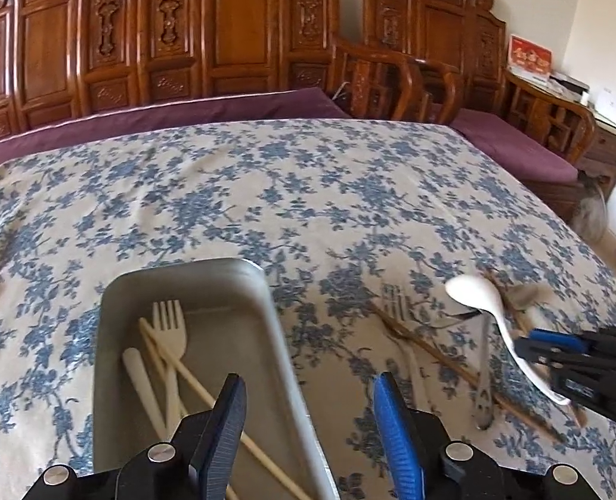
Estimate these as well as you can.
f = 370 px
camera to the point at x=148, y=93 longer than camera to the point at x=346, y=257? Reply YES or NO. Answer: YES
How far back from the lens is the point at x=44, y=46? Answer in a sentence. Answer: From the lens, the point at x=44, y=46 is about 896 millimeters away.
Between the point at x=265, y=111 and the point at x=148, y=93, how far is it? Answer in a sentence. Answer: The vector from the point at x=148, y=93 to the point at x=265, y=111 has a length of 448 millimeters.
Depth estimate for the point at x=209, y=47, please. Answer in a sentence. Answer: The point at x=209, y=47 is at a depth of 1097 millimeters.
